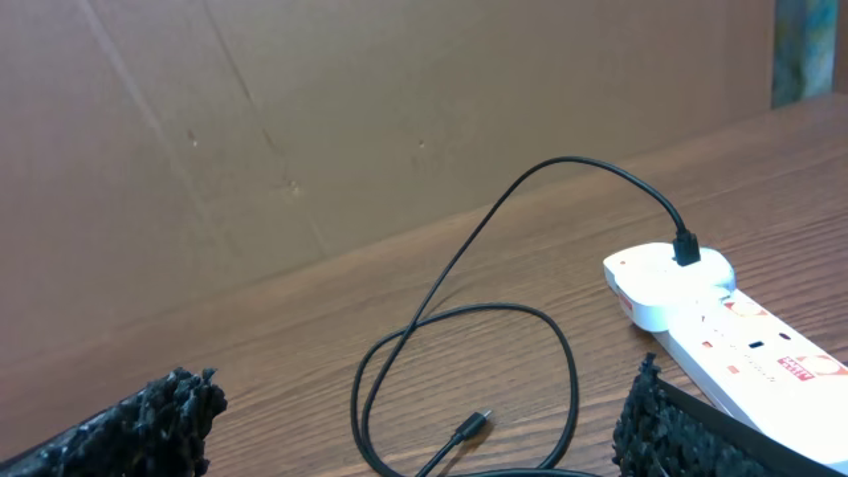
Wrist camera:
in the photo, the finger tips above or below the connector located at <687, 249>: Below.
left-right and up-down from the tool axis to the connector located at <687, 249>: Right: 7.0 in, then down: 2.2 in.
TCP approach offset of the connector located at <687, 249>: 7.4 in.
